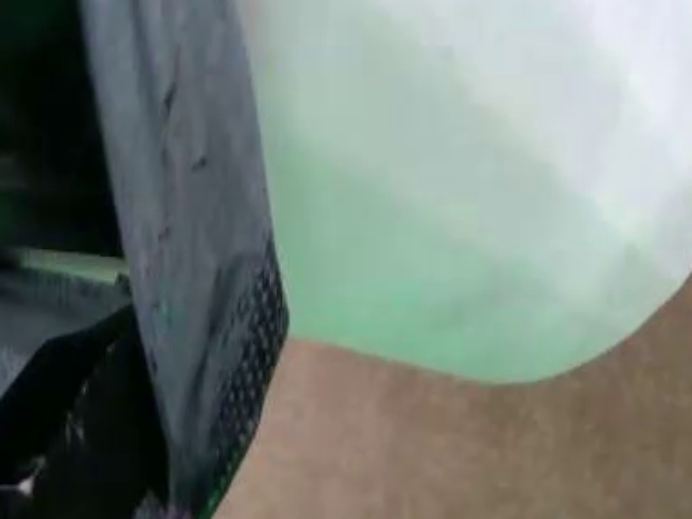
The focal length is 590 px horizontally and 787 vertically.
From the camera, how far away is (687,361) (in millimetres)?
363

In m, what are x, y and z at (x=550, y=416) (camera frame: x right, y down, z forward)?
(0.141, 0.081, 0.395)

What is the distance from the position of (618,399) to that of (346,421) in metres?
0.207

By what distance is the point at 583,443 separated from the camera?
0.376 m

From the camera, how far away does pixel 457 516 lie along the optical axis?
15.70 inches

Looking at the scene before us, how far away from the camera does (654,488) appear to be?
34.4cm

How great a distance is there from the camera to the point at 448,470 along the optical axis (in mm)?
416

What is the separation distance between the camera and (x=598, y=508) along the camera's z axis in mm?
356

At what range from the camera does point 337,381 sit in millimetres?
494

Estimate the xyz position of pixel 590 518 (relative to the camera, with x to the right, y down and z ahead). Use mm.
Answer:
(153, 121, 356)

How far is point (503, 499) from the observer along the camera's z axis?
0.388 m

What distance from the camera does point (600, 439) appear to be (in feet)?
1.219

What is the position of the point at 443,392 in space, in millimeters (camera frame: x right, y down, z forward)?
(74, 76, 443)
